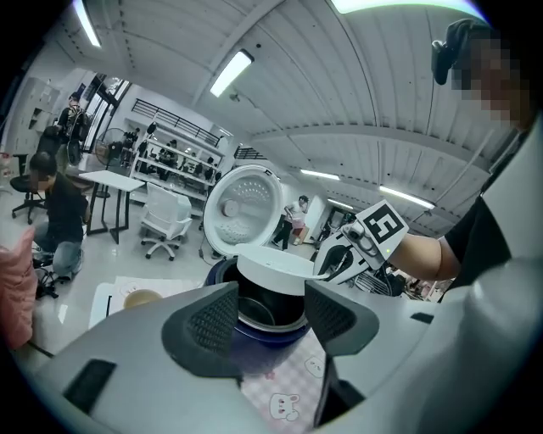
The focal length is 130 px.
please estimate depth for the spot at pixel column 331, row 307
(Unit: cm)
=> Looks like 6.3 centimetres.
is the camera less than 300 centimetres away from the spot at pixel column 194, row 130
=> No.
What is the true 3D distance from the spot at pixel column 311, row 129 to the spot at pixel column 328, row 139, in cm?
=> About 47.1 centimetres apart.
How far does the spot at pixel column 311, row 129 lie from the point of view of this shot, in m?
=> It's roughly 2.103 metres from the lens.
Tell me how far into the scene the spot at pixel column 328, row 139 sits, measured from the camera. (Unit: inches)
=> Roughly 90.4 inches from the viewpoint.
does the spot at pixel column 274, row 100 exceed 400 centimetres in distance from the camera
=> No.
